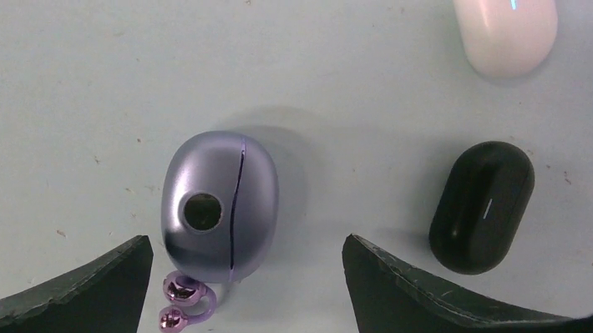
The gap between the jaw tips and the lavender oval charging case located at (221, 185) is about 0.027 metres.
The sideways correction needed to align the end effector with the lavender earbud located at (184, 290) is 0.027 metres left.
